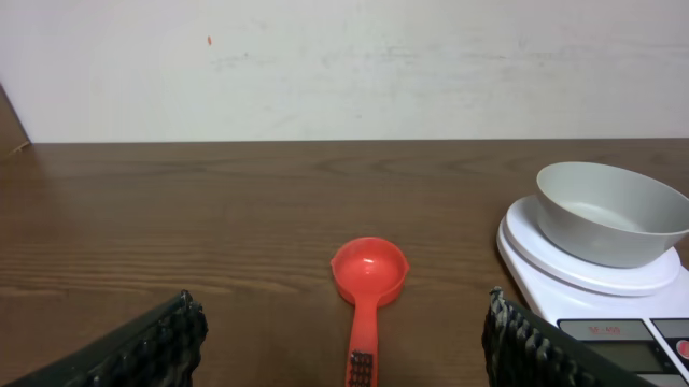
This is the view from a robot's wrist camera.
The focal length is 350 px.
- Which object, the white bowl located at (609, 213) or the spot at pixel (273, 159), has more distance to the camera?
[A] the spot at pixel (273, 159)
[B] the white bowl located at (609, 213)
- [A] the spot at pixel (273, 159)
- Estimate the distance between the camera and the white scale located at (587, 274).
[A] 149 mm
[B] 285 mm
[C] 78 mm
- [B] 285 mm
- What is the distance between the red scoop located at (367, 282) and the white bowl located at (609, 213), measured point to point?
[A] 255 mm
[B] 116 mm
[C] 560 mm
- [A] 255 mm
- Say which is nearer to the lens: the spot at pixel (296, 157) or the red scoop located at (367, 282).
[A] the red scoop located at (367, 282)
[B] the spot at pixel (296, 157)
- [A] the red scoop located at (367, 282)
